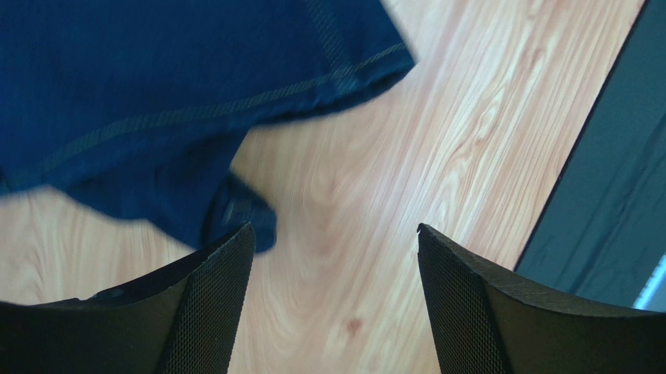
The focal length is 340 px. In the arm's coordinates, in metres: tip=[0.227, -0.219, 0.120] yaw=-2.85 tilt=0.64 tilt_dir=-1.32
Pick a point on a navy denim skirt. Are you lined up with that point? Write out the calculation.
Navy denim skirt: at (142, 81)
Where the gripper would land if lowered vertically: (332, 179)
Gap right in the picture ≈ -0.126 m
Gap up in the picture ≈ 0.070 m
Picture right, in the arm's axes = (cos(yaw), sin(yaw)) = (cos(-2.85), sin(-2.85)) = (-0.958, -0.287)
Picture up, in the arm's axes = (-sin(yaw), cos(yaw)) = (0.287, -0.958)
Move = gap right * picture right + gap up * picture up = -0.126 * (-0.958, -0.287) + 0.070 * (0.287, -0.958) = (0.141, -0.031) m
Target = tip + move = (0.227, -0.219) + (0.141, -0.031) = (0.368, -0.250) m
Length of the move = sqrt(0.141^2 + (-0.031)^2) = 0.144 m
Lined up (within 0.02 m)? 0.144 >= 0.02, so no
